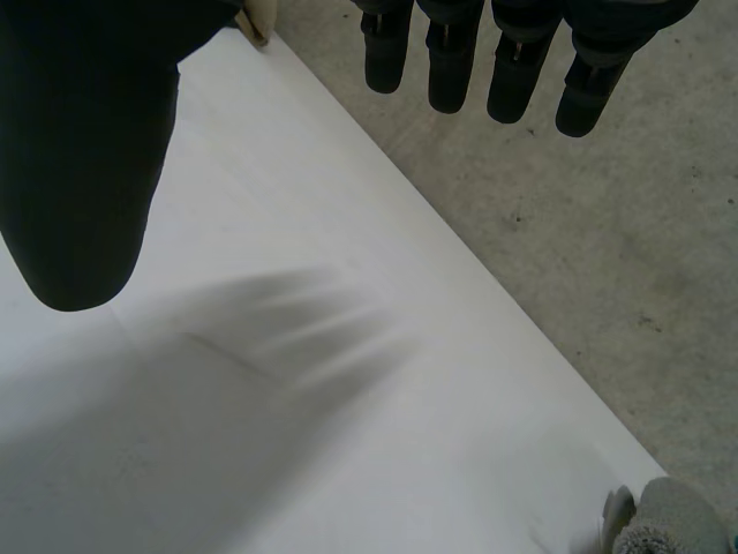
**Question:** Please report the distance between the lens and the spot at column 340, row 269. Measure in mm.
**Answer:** around 325mm

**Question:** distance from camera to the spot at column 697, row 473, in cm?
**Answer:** around 55.4cm

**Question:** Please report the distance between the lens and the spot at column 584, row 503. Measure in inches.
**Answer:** around 13.2in

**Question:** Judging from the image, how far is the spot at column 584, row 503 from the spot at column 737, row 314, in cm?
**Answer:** around 34.8cm

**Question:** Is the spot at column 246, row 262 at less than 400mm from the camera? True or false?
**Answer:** true

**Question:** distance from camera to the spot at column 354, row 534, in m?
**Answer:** around 0.181m

